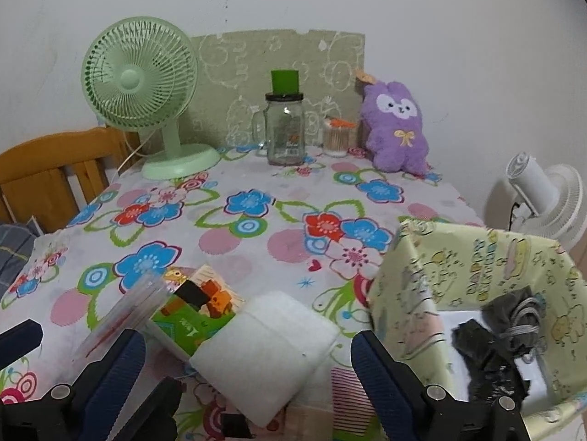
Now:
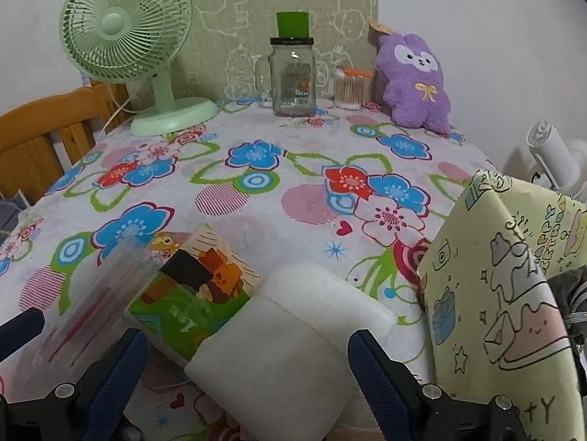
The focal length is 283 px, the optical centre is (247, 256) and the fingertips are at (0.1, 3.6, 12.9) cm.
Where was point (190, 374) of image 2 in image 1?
[192, 365]
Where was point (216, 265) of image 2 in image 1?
[213, 292]
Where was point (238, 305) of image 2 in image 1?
[227, 319]
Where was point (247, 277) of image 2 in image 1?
[235, 301]
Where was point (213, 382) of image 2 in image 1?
[207, 373]
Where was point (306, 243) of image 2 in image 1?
[283, 277]
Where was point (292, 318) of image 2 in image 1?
[264, 328]
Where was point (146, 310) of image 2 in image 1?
[164, 320]
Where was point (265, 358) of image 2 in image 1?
[244, 356]
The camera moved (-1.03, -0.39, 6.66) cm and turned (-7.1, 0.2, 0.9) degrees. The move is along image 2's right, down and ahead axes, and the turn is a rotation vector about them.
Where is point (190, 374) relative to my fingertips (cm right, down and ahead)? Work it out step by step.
Same point in image 1: (192, 365)
Lens distortion: small
Corrected for the turn = (192, 365) rotated by (7.1, -0.2, -0.9) degrees = (195, 327)
Parallax in y = 327 - 374 = -47 px
Pixels from centre = 327 - 256 = 71 px
Depth = (focal length · move down - pixels from centre · move ahead) / parallax = (283 · (-0.39) - 71 · 6.66) / (-47) = (-110.37 - 472.86) / (-47) = -583.23 / (-47) = 12.4 cm
Right of the camera ≈ -2.7 cm
Down from the camera ≈ 5.6 cm
From the fingertips = (right, down, depth) - fingertips = (-2.7, 5.6, 12.4) - (0.1, 3.6, 12.9) = (-2.8, 2.0, -0.5) cm
Would the fingertips close on that exact spot? maybe
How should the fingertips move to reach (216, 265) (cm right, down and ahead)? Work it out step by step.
Same point in image 1: (213, 292)
Lens distortion: small
Corrected for the turn = (213, 292) rotated by (7.1, -0.2, -0.9) degrees = (213, 257)
Parallax in y = 257 - 265 = -8 px, too small to triangulate
Depth ≈ 16.0 cm
Right of the camera = (x - centre x) · depth / focal length = (216 - 247) · 16.0 / 283 = -1.8 cm
Down from the camera = (y - centre y) · depth / focal length = (265 - 256) · 16.0 / 283 = 0.5 cm
From the fingertips = (right, down, depth) - fingertips = (-1.8, 0.5, 16.0) - (0.1, 3.6, 12.9) = (-1.9, -3.1, 3.1) cm
Would the fingertips close on that exact spot? no
